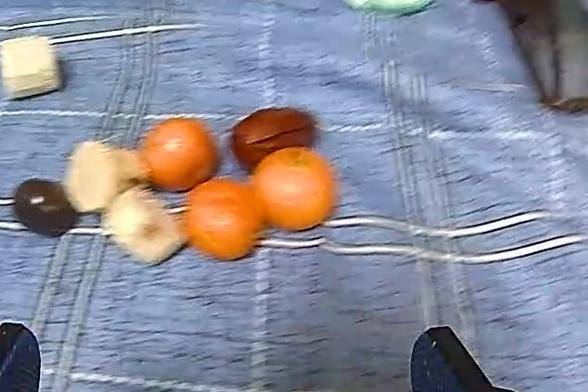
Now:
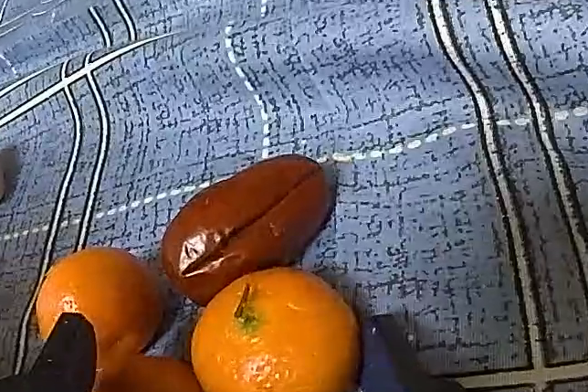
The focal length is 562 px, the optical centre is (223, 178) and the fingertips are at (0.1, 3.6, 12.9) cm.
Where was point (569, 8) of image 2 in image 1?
[455, 84]
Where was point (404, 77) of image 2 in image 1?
[360, 94]
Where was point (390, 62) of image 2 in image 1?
[355, 84]
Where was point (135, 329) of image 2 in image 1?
[207, 167]
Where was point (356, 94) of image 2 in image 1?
[332, 96]
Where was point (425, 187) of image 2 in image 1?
[362, 147]
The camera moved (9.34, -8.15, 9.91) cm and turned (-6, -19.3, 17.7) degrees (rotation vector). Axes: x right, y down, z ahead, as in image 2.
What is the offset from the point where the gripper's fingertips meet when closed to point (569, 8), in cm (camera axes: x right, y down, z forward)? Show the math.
Same point in image 1: (455, 84)
Lens distortion: significant, but it mostly cancels in the depth
Without the rotation = (455, 84) rotated by (6, 19.3, -17.7) degrees = (669, -125)
Disparity in y = -125 - 8 = -133 px
Pixels from centre = -125 - 178 = -303 px
Depth = (focal length * move down - pixels from centre * move ahead) / disparity = (562 * (-8.15) - (-303) * 9.91) / (-133) = (-4580.3 - (-3002.73)) / (-133) = -1577.57 / (-133) = 11.9 cm
Right of the camera: about 8.8 cm
Down from the camera: about -4.4 cm
From the fingertips = (right, down, depth) - fingertips = (8.8, -4.4, 11.9) - (0.1, 3.6, 12.9) = (8.7, -8.0, -1.0) cm
Between the fingers? no
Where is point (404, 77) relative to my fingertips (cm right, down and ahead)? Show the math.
Same point in image 1: (360, 94)
Lens distortion: small
Without the rotation = (360, 94) rotated by (6, 19.3, -17.7) degrees = (541, -62)
Disparity in y = -62 - 77 = -139 px
Pixels from centre = -62 - 178 = -240 px
Depth = (focal length * move down - pixels from centre * move ahead) / disparity = (562 * (-8.15) - (-240) * 9.91) / (-139) = (-4580.3 - (-2378.4)) / (-139) = -2201.9 / (-139) = 15.8 cm
Right of the camera: about 5.3 cm
Down from the camera: about -3.0 cm
From the fingertips = (right, down, depth) - fingertips = (5.3, -3.0, 15.8) - (0.1, 3.6, 12.9) = (5.2, -6.6, 2.9) cm
Between the fingers? no
